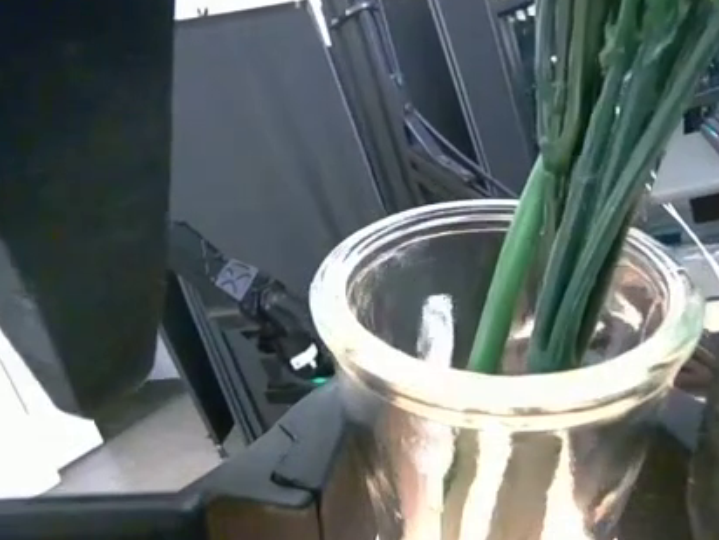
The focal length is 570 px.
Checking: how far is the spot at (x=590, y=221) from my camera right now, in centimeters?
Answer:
It's roughly 7 cm from the lens.
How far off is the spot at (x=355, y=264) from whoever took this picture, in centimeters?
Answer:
Depth: 9 cm.
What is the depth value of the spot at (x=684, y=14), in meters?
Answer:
About 0.05 m.
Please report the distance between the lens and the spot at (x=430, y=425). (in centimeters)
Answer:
Depth: 7 cm.
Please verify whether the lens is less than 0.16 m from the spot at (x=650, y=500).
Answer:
Yes.
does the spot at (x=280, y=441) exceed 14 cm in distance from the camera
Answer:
No.
